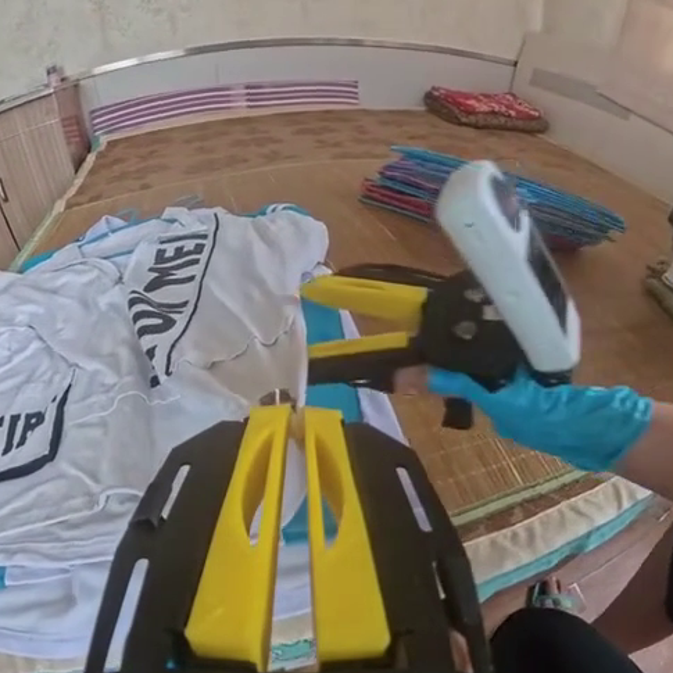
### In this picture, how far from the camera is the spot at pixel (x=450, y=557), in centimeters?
Approx. 7.0 cm

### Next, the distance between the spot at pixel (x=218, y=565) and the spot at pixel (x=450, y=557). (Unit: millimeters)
Approx. 47 mm

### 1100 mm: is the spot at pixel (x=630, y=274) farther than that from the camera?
No

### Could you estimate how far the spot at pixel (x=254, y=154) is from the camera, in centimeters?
Approx. 113.2 cm

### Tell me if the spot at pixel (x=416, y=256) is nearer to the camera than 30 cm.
No

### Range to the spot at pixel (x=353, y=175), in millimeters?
Approx. 949 mm

